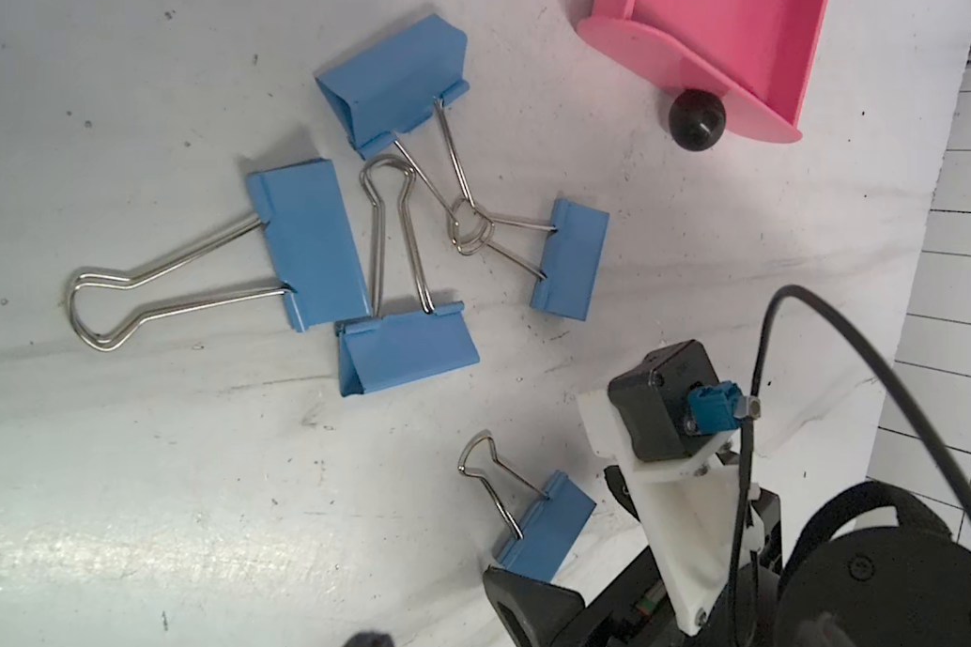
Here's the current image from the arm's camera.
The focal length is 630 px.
How long is the boxy blue clip seen at 387,87 please? Use millimeters. Number only. -> 52
i need the depth for the boxy blue clip seen at 387,87
Use millimeters. Number only. -> 219
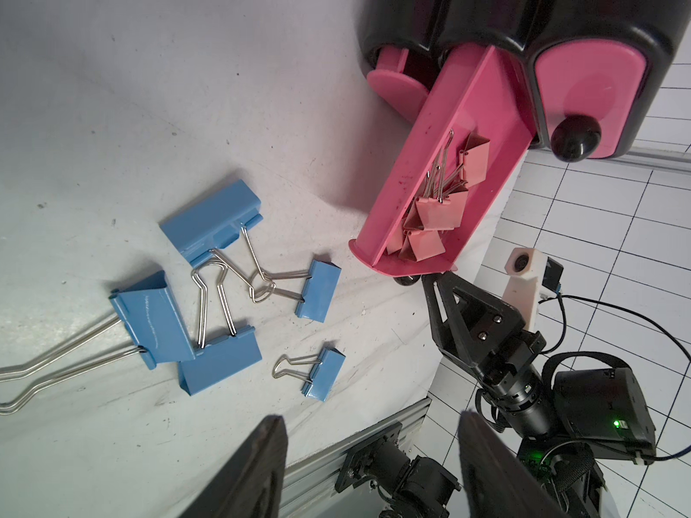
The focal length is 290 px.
How long is the small blue clip seen at 144,304 please? Use millimeters. Number only. -> 50
i need the depth for the small blue clip seen at 144,304
Use millimeters. Number only. -> 156
